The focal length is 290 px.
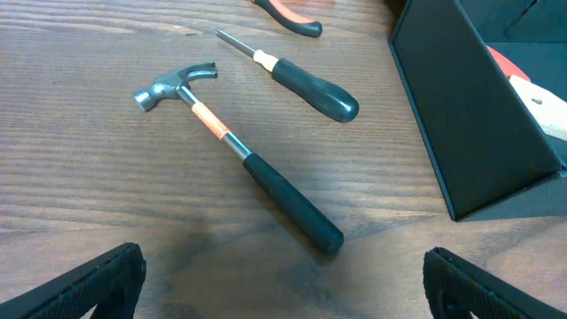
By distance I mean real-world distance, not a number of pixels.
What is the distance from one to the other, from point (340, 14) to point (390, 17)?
53 mm

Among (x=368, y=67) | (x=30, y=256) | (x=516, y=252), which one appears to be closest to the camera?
(x=30, y=256)

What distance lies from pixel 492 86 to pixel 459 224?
91 mm

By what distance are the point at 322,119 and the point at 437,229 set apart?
0.368 ft

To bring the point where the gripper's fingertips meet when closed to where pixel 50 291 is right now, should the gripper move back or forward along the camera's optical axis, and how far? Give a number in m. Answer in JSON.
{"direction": "back", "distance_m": 0.033}

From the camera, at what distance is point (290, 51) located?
261mm

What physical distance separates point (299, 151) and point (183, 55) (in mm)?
136

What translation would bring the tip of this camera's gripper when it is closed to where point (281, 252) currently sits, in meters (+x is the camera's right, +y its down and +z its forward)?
(-0.002, 0.022, 0.080)

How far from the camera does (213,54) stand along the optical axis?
25.2cm

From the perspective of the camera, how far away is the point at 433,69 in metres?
0.208

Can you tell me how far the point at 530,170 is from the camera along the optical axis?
13.8 centimetres

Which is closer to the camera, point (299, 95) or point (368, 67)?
point (299, 95)

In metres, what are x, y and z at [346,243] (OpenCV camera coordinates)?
(0.038, 0.052, 0.181)

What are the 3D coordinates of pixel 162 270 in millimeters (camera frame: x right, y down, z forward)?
(-71, 64, 165)

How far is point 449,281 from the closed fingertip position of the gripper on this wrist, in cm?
5.0

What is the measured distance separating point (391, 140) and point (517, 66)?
0.165 metres

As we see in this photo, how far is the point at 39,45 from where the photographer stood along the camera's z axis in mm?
242

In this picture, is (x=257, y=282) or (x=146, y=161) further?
(x=146, y=161)

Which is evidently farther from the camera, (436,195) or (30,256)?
(436,195)

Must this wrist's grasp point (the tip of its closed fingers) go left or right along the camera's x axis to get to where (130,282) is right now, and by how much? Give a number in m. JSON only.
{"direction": "left", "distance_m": 0.047}

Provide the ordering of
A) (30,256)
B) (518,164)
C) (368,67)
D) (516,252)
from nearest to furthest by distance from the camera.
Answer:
(518,164), (30,256), (516,252), (368,67)

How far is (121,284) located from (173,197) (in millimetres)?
107

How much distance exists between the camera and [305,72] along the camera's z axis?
22.9 cm

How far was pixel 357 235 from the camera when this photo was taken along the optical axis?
18.3 cm

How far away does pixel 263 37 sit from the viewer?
26.8 centimetres

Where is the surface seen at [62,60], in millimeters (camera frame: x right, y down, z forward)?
(-185, -83, 236)

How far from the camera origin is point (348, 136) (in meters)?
0.221
